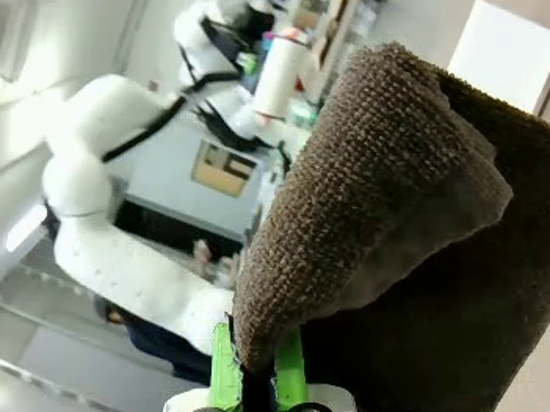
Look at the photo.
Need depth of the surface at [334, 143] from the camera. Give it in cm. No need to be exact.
13

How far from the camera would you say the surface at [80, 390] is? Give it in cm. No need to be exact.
360

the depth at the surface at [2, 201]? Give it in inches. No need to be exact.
150

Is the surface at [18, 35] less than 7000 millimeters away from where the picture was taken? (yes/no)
Yes

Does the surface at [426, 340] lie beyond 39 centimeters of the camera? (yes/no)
No

